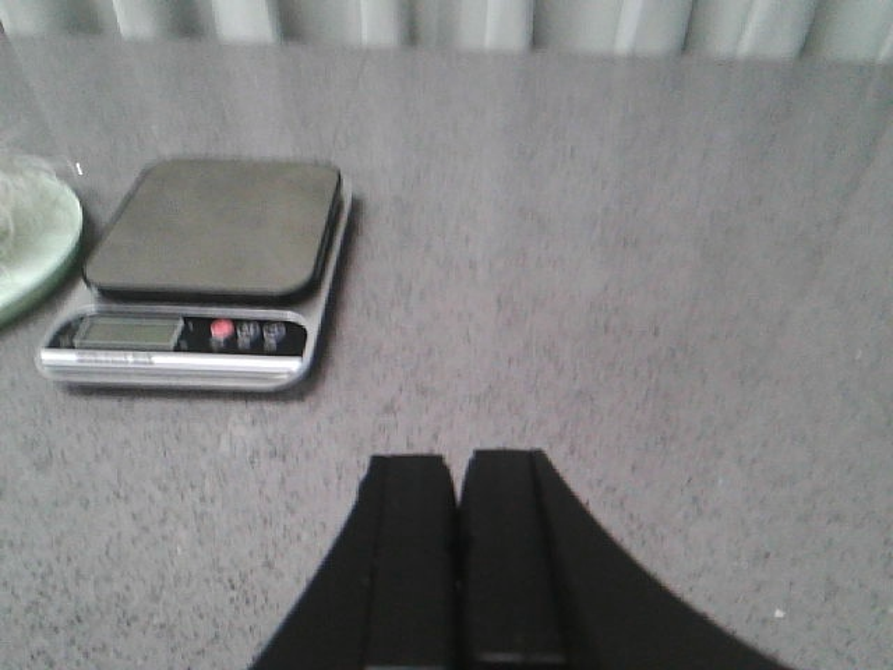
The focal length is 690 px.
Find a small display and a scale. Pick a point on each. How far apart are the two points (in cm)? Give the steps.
Small display: at (137, 334), depth ≈ 38.4 cm
Scale: at (203, 292), depth ≈ 39.2 cm
Offset in the image plane ≈ 4.1 cm
Depth offset = 39.2 - 38.4 = 0.8 cm
Straight-line distance = √(offset in the image plane² + depth offset²) = √(4.1² + 0.8²) = 4.2 cm
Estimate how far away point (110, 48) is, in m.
0.70
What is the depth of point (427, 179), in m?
0.53
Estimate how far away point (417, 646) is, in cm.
6.8
